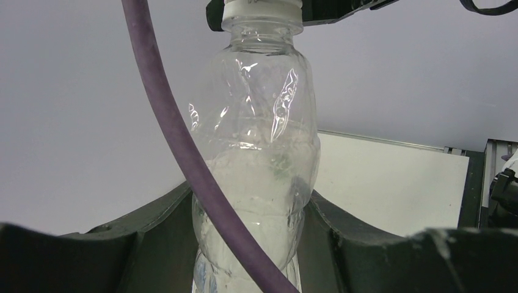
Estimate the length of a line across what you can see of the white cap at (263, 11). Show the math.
Actual size ≈ 2.8 cm
Edges: (223, 11), (301, 11)
Apparent size = 301 - 223 = 78 px
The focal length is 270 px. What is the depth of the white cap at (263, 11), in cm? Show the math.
Distance from the camera = focal length · actual size / apparent size = 270 · 2.8 / 78 = 9.7 cm
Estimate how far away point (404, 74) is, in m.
0.729
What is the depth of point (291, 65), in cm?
9.4
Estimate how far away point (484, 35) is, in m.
0.586
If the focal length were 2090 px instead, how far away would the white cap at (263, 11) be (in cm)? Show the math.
Distance from the camera = focal length · actual size / apparent size = 2090 · 2.8 / 78 = 75.0 cm
